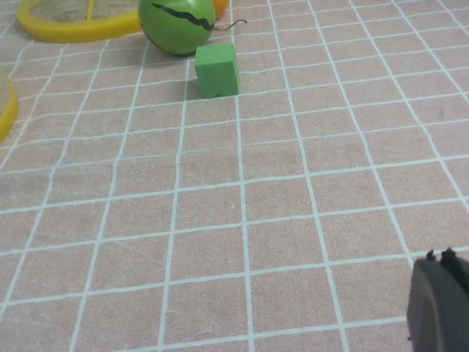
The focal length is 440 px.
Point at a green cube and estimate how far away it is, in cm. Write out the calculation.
Pixel: (217, 69)
Endpoints: (213, 45), (219, 96)
Size in the image = sqrt((219 - 213)^2 + (96 - 45)^2) = 51 px
Real size ≈ 4.6 cm
Distance from the camera = focal length * real size / size in the image = 440 * 4.6 / 51 = 39.7 cm
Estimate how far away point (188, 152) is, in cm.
35.4
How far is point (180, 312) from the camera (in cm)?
25.2
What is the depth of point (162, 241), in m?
0.291
